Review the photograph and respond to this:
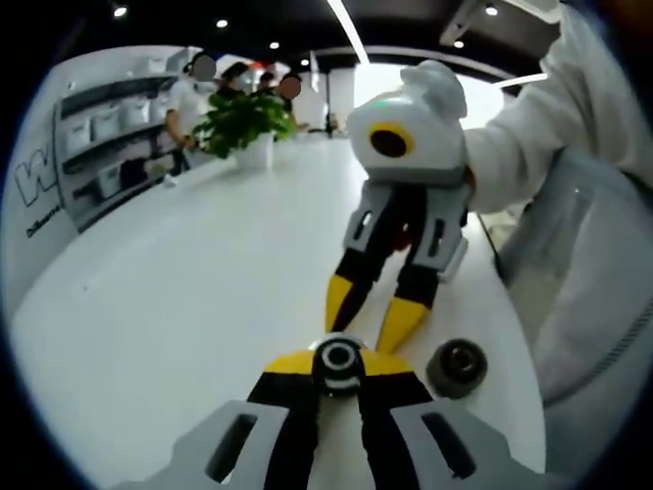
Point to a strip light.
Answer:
[347,25]

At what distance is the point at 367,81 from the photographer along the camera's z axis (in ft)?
12.579

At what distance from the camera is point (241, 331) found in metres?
0.157

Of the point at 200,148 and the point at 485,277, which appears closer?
the point at 485,277

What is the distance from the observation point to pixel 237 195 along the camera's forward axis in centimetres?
45.8

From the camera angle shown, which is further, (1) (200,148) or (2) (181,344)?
(1) (200,148)

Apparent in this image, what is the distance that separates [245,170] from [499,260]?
30.37 inches

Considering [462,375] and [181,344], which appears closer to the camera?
[462,375]

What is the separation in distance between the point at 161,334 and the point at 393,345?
7.74 inches

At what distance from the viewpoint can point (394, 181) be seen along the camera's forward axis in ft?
0.503

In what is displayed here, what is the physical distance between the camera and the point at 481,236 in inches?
10.92

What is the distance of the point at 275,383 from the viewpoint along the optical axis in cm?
6.9

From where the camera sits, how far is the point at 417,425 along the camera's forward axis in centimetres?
4.5

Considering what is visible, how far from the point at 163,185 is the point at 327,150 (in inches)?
32.53

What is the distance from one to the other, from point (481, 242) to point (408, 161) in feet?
0.729

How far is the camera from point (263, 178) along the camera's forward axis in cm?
57.9

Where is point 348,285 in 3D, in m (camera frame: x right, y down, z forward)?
(0.010, 0.024, 0.149)

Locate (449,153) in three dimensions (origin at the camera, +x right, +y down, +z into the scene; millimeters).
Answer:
(70, -58, 108)

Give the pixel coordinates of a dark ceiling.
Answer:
[277, 35]
